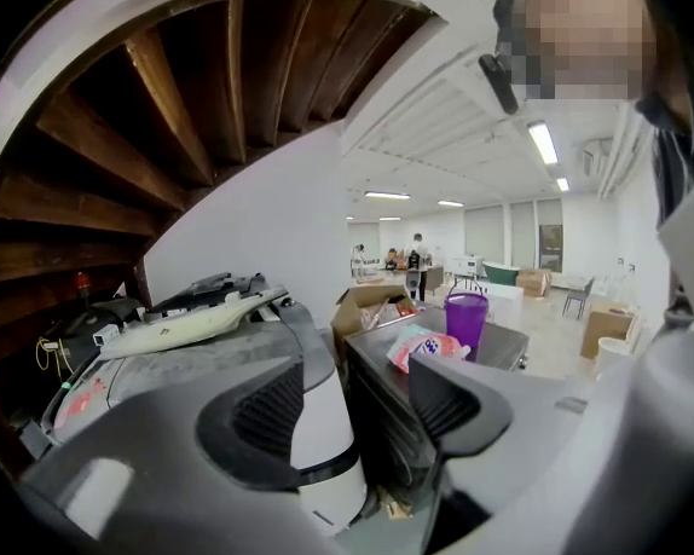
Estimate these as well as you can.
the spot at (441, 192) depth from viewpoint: 407.2 cm
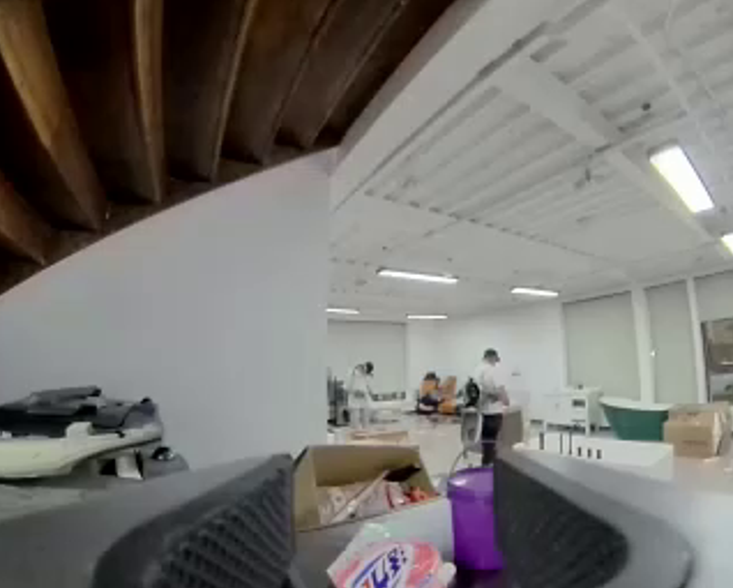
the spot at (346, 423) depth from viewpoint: 555.9 cm
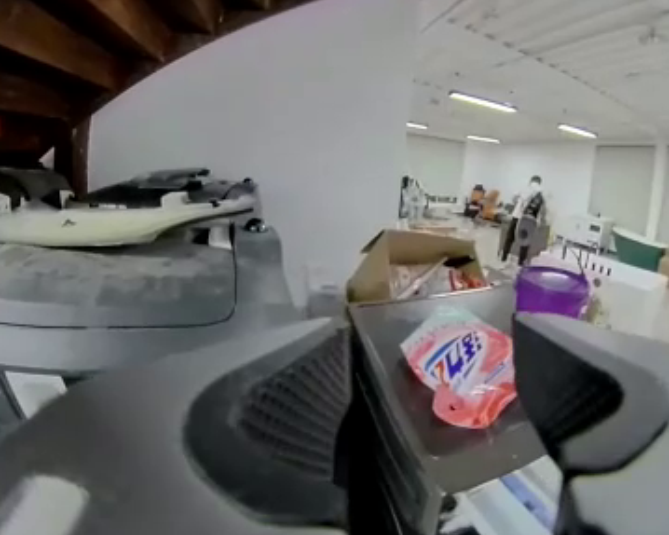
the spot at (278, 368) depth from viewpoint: 9.3 cm
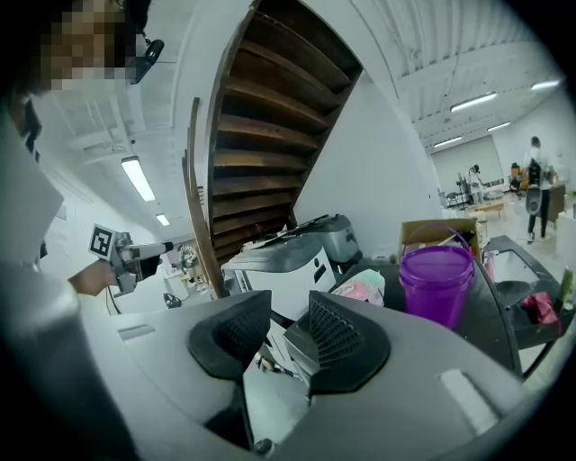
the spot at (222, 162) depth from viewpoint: 94.6 cm
